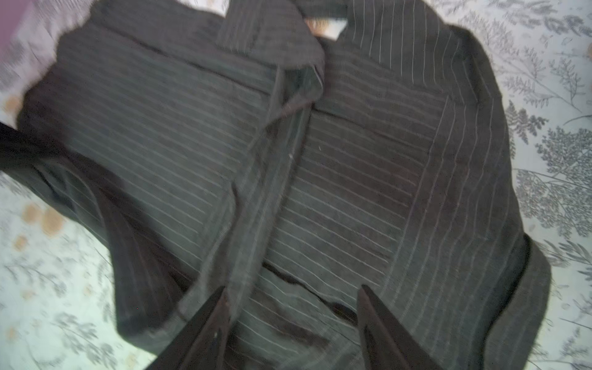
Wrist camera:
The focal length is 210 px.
Lateral shift needed to align the end effector with the dark pinstriped shirt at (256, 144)?
=> 4.2 cm left
Teleop check — nudging the hand 8 cm forward, would it still be short of the dark pinstriped shirt? Answer yes or no.
=> Yes
